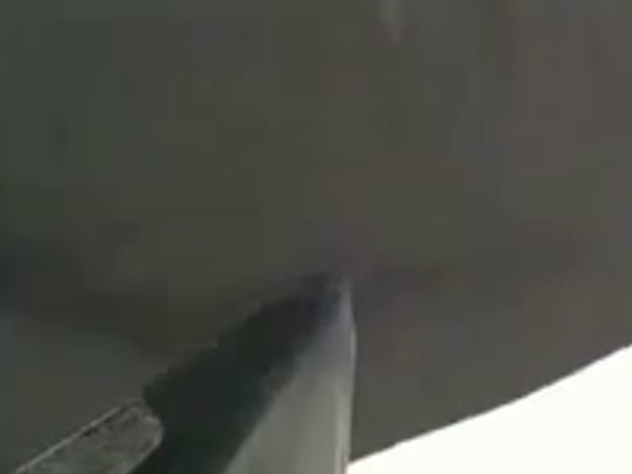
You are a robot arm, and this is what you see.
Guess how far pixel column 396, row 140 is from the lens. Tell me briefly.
The range from the camera to pixel column 396, row 140 is 6.7 inches.

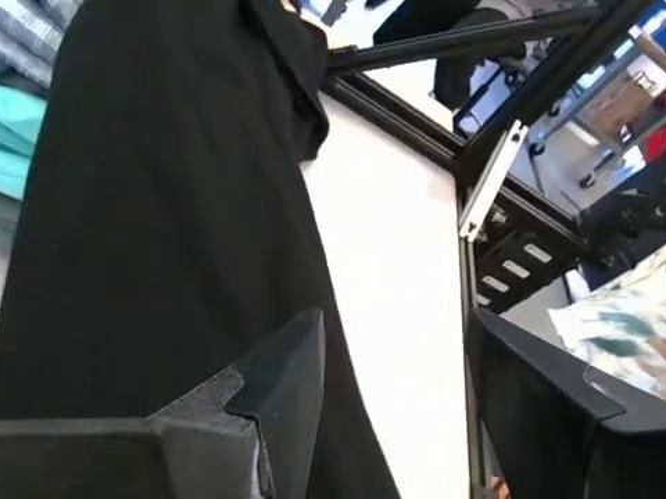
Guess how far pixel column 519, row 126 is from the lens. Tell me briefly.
The range from the camera to pixel column 519, row 126 is 20.5 inches.

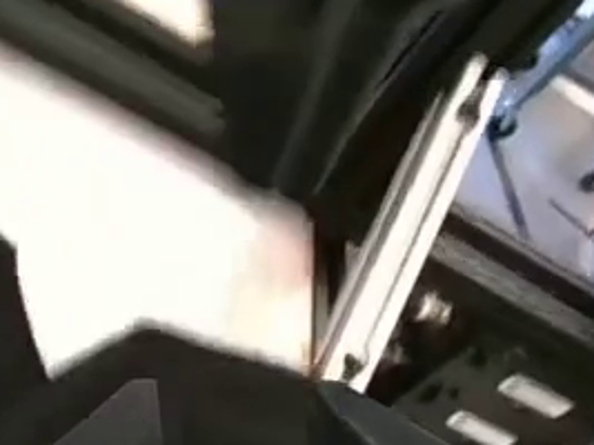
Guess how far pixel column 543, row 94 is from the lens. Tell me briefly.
The range from the camera to pixel column 543, row 94 is 149.9 inches.

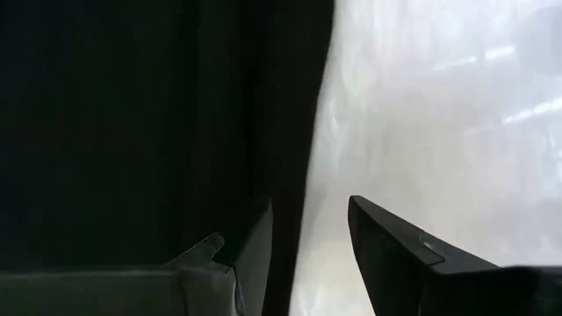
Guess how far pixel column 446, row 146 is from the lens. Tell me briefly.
The range from the camera to pixel column 446, row 146 is 5.6 inches.

